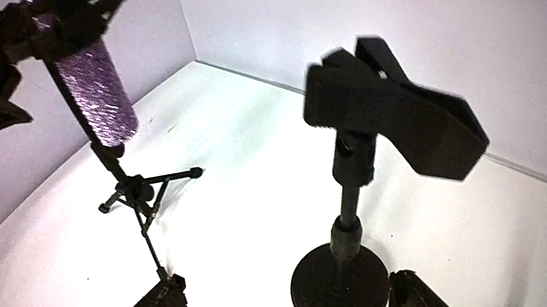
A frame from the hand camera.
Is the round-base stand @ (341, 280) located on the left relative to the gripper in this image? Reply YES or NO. NO.
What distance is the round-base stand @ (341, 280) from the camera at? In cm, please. 29.3 cm.
